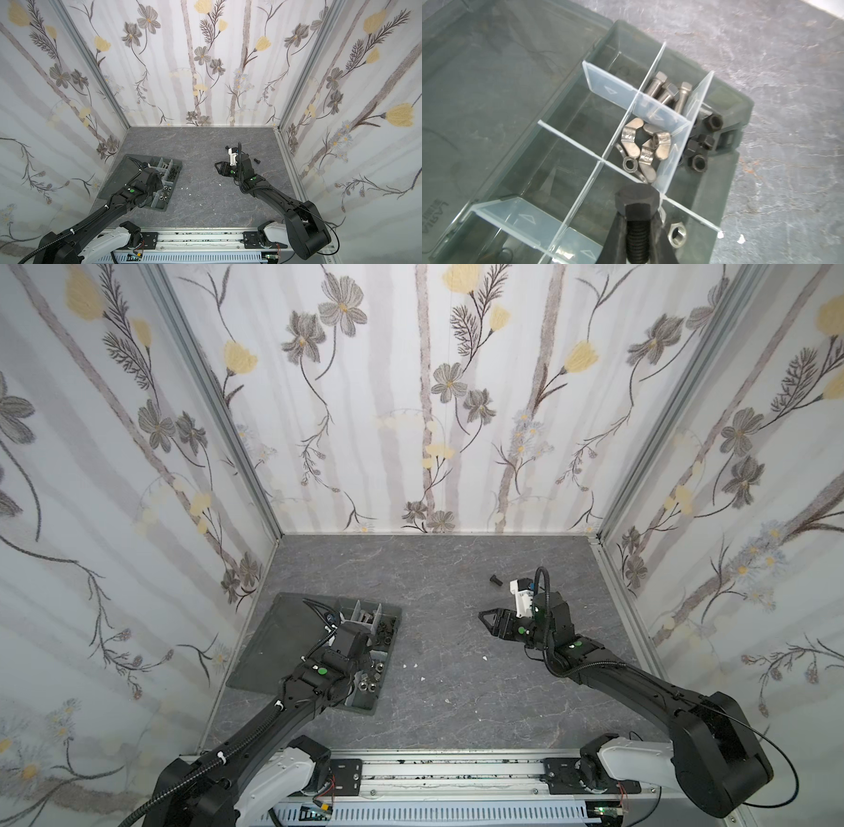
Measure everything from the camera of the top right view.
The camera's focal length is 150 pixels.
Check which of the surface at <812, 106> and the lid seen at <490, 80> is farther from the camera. surface at <812, 106>
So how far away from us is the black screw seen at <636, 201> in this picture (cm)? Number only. 8.0
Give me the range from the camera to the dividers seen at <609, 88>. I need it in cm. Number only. 16.9
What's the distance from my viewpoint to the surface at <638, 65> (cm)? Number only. 22.1
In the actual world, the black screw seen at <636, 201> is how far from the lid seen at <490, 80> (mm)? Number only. 235
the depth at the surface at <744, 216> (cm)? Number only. 19.6
